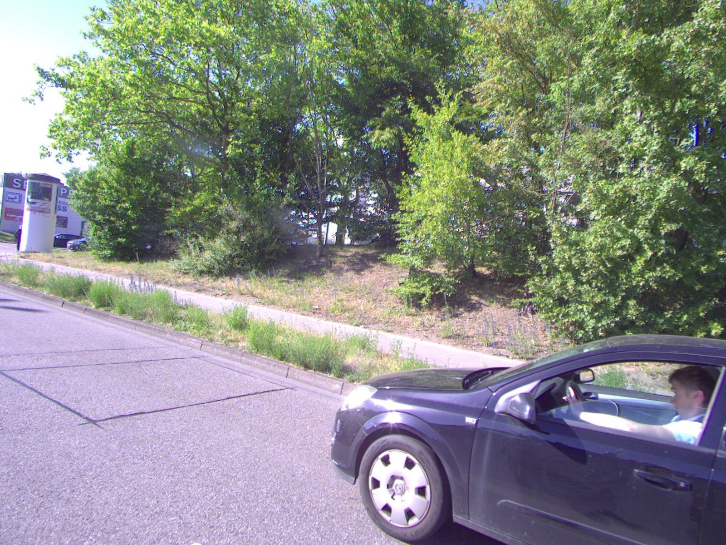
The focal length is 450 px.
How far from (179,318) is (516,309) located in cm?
776

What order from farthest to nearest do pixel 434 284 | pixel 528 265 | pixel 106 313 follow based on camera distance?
pixel 434 284 > pixel 528 265 > pixel 106 313

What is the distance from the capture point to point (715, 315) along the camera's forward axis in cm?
852

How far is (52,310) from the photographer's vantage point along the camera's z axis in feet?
33.2

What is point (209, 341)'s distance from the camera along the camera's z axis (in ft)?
25.6

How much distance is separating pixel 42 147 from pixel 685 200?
818 inches

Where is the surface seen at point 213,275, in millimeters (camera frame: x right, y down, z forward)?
(-5385, 127, 16696)

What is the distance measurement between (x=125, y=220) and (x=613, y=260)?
18.8 meters

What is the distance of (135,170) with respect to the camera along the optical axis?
1974 centimetres

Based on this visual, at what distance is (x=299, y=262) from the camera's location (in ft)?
55.0

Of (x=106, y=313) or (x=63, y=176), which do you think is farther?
(x=63, y=176)

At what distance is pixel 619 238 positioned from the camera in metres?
8.18

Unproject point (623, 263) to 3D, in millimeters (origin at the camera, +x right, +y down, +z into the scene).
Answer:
(4984, -177, 8241)

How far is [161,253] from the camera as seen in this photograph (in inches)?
804

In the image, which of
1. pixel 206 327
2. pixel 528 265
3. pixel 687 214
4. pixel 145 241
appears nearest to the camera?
pixel 687 214

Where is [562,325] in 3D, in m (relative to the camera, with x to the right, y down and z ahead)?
(4.12, 1.05, 8.95)

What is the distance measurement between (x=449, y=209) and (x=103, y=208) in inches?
642

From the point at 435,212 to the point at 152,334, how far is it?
652 centimetres

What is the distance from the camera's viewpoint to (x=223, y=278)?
53.9ft

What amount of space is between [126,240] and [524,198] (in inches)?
662

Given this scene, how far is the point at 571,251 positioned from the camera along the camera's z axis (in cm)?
863

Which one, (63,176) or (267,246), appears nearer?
(267,246)

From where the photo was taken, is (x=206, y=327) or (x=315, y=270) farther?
(x=315, y=270)
